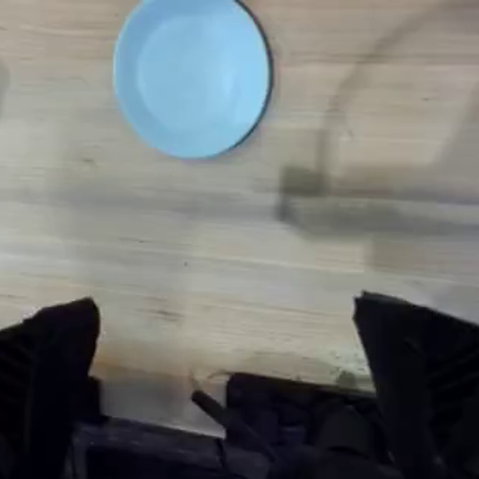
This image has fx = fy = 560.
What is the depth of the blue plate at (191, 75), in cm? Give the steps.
Physical size ≈ 11.7 cm
Edge pixels: (112, 79), (272, 79)
Apparent size = 272 - 112 = 160 px
Distance from the camera = focal length · physical size / apparent size = 560 · 11.7 / 160 = 41.0 cm
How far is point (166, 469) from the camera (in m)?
0.504
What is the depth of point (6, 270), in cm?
50.1
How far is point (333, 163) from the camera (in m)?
0.391
